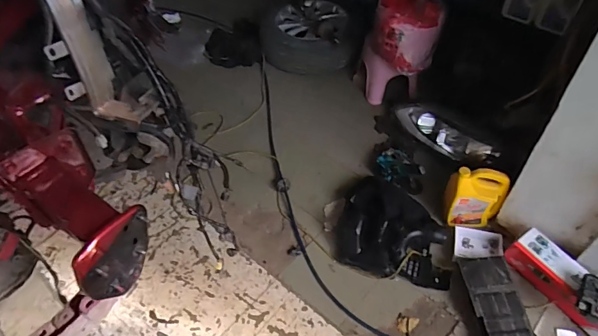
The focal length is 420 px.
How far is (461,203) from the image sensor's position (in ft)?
5.182

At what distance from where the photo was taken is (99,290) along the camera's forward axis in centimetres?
64.9

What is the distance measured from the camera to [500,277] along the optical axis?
4.814 ft

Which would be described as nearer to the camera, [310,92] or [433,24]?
[433,24]

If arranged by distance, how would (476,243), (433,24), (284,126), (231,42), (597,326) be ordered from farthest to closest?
(231,42) → (284,126) → (433,24) → (476,243) → (597,326)

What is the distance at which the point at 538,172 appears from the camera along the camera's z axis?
1.385 m

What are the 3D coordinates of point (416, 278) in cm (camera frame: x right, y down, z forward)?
(43.2, 40.8, 153.3)

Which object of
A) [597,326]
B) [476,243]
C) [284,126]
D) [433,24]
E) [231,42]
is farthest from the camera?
[231,42]

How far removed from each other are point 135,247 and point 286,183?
3.775 feet

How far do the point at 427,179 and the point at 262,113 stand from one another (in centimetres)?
88.4

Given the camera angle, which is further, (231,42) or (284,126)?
(231,42)

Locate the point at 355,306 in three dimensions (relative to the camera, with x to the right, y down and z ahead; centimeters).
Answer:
(20.6, 50.1, 150.3)

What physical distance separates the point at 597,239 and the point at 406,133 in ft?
2.921

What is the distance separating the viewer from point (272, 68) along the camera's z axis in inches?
94.49

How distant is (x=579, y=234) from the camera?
141.8 cm

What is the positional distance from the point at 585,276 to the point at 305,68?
1577mm

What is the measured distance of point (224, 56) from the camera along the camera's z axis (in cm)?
245.2

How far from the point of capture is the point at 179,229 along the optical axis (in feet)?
5.695

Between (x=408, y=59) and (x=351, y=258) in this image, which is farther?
(x=408, y=59)

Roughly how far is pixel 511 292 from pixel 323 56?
144.1 centimetres

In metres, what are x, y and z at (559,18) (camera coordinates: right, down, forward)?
(1.087, -0.625, 1.746)

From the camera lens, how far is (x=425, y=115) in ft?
6.449

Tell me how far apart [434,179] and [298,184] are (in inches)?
25.15
